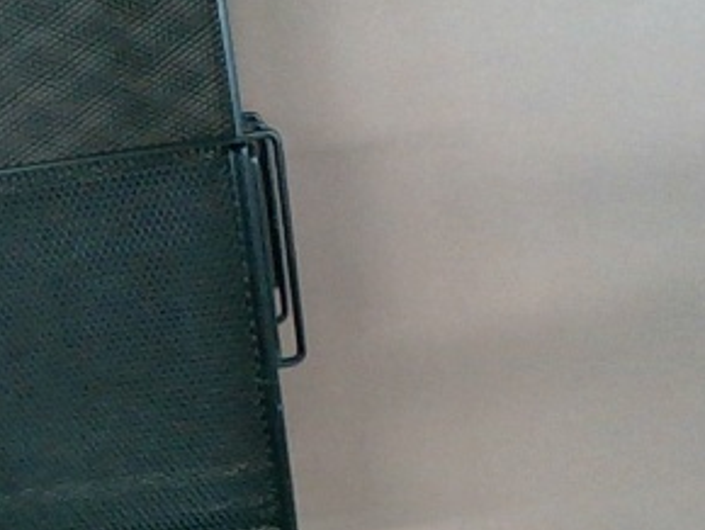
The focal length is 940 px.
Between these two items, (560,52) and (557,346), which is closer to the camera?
(560,52)

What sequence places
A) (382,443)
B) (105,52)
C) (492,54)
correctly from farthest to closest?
(382,443) > (492,54) > (105,52)

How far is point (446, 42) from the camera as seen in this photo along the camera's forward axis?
0.48m

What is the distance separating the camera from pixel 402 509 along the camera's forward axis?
1.735 feet

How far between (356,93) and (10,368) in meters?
0.23

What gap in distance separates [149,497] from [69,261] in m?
0.13

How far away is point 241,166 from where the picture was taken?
0.34 metres

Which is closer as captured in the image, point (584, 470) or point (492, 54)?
point (492, 54)

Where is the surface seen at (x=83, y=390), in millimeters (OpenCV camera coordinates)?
(-141, 66, 479)

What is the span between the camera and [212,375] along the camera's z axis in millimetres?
487

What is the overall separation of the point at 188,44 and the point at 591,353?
266 mm

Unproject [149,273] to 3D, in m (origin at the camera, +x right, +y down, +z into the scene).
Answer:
(-0.104, 0.004, 0.473)

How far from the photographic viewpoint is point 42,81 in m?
0.45

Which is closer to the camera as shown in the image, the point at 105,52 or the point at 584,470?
the point at 105,52

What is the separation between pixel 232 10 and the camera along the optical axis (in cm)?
46.2

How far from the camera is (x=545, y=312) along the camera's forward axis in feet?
1.69

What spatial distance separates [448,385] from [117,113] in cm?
22.5

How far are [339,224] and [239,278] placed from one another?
0.191 ft

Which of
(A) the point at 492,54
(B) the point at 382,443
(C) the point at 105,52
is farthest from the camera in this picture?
(B) the point at 382,443

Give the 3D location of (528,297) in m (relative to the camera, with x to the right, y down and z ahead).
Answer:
(0.090, 0.018, 0.513)

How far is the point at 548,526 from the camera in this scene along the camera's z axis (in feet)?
1.78

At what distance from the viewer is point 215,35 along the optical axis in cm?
46.2

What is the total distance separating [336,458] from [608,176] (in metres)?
0.20
